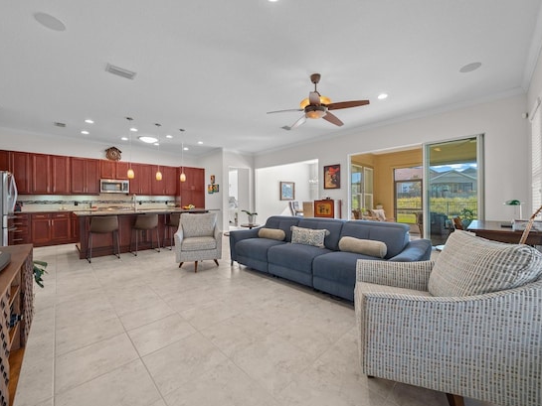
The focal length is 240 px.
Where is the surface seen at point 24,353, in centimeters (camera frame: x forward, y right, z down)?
(168, -173, 106)

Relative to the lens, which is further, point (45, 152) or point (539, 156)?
point (45, 152)

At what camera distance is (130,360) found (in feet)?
5.50

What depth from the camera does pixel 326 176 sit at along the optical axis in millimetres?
6422

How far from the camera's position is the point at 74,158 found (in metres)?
6.23

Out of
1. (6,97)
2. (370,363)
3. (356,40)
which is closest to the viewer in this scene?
(370,363)

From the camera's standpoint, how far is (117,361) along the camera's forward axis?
5.46ft

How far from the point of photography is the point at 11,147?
5495 millimetres

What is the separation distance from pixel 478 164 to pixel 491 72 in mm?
1526

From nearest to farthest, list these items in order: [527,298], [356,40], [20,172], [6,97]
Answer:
[527,298] < [356,40] < [6,97] < [20,172]

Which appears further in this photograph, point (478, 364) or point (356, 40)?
point (356, 40)

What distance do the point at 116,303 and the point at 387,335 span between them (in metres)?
2.64

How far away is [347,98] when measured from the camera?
403cm

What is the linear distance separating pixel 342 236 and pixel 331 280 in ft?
2.54

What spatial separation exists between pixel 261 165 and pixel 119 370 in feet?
23.7

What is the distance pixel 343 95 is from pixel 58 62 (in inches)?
151

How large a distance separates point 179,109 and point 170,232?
112 inches

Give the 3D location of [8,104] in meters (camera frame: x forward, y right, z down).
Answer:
(4.09, -4.48, -1.68)

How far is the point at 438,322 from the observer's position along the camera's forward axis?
46.9 inches

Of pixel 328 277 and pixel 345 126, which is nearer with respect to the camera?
pixel 328 277

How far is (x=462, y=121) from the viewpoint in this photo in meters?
4.33

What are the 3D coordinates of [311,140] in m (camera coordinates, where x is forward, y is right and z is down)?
(6.74, 1.11, -1.72)

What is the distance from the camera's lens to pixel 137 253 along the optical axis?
495 centimetres
